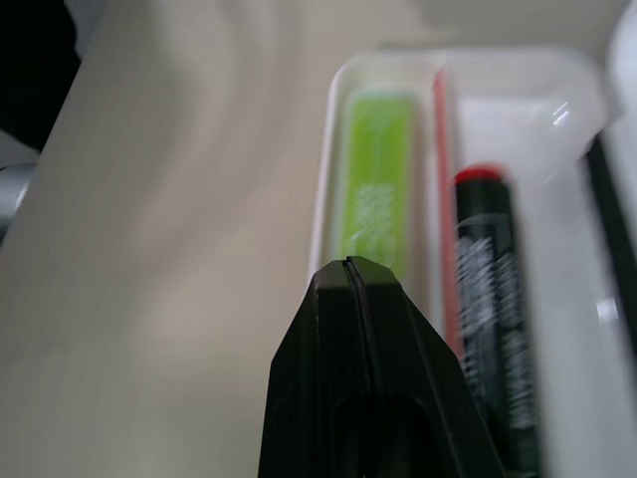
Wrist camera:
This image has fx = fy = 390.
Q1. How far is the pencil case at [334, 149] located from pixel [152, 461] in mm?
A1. About 108 millimetres

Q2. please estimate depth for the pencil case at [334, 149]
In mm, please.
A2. About 134 millimetres

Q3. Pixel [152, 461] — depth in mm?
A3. About 105 millimetres

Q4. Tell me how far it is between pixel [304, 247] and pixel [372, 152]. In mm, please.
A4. About 37 millimetres

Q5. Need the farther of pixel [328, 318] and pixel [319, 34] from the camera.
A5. Pixel [319, 34]

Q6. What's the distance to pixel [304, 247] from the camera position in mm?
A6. About 127 millimetres

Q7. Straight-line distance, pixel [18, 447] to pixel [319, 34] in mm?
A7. About 182 millimetres

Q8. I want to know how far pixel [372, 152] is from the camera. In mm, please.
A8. About 122 millimetres

